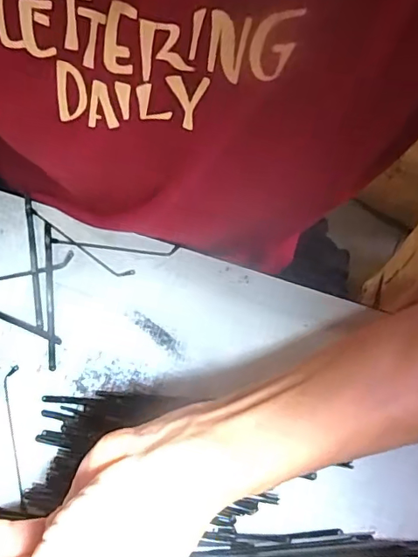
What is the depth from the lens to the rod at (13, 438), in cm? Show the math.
Edges: (12, 367), (19, 510)
Real size across the view ≈ 8.3 cm
Size in pixels = √((19 − 12)² + (510 − 367)²) = 143 px
Focal length ≈ 500 px
Distance from the camera = focal length × real size ÷ size in pixels = 500 × 8.3 ÷ 143 = 29.0 cm
